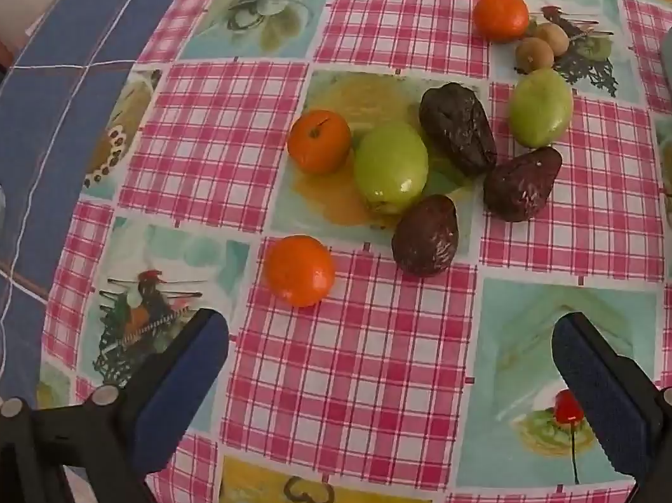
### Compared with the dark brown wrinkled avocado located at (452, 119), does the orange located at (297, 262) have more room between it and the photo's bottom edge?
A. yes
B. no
B.

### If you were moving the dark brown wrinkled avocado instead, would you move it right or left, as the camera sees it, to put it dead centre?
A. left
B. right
A.

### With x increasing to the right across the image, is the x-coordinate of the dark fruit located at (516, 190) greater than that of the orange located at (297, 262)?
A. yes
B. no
A.

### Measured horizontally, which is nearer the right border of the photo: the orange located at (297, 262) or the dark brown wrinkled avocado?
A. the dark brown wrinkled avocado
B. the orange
A.

